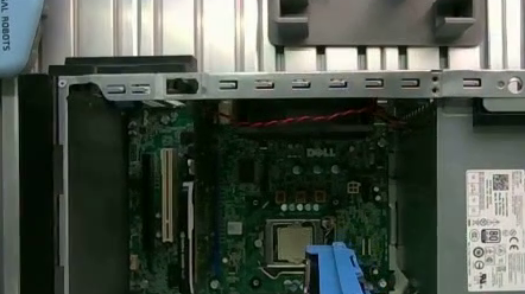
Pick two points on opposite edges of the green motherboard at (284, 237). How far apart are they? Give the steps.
True size: about 24.3 cm
Edge pixels: (130, 237), (389, 238)
Apparent size = sqrt((389 - 130)^2 + (238 - 237)^2) = 259 px
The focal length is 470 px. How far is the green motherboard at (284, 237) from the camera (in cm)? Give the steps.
Distance from the camera = focal length * true size / apparent size = 470 * 24.3 / 259 = 44.1 cm
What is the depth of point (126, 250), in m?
0.428
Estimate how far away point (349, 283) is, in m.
0.178
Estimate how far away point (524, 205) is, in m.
0.297
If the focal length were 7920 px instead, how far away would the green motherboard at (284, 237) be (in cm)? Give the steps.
Distance from the camera = focal length * true size / apparent size = 7920 * 24.3 / 259 = 743.1 cm
